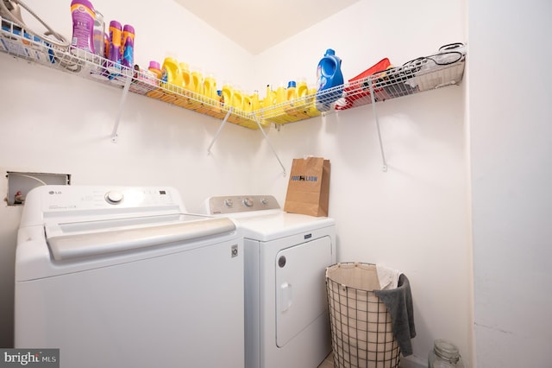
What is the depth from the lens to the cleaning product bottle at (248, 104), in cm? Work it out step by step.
Edge pixels: (245, 93), (249, 112)
Actual size across the view: about 16.7 cm
Size in the image = sqrt((249 - 245)^2 + (112 - 93)^2) = 19 px
Focal length: about 220 px
Distance = focal length * actual size / size in the image = 220 * 16.7 / 19 = 193.4 cm
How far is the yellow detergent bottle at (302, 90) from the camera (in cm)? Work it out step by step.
Edge pixels: (302, 80), (302, 97)
Actual size across the view: about 13.4 cm
Size in the image = 97 - 80 = 17 px
Distance = focal length * actual size / size in the image = 220 * 13.4 / 17 = 173.4 cm
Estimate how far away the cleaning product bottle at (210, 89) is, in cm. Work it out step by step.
Edge pixels: (208, 76), (212, 100)
Actual size across the view: about 18.3 cm
Size in the image = sqrt((212 - 208)^2 + (100 - 76)^2) = 24 px
Distance = focal length * actual size / size in the image = 220 * 18.3 / 24 = 167.8 cm
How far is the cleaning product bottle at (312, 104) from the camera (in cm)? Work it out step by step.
Edge pixels: (307, 89), (314, 117)
Actual size across the view: about 22.4 cm
Size in the image = sqrt((314 - 307)^2 + (117 - 89)^2) = 29 px
Distance = focal length * actual size / size in the image = 220 * 22.4 / 29 = 169.9 cm
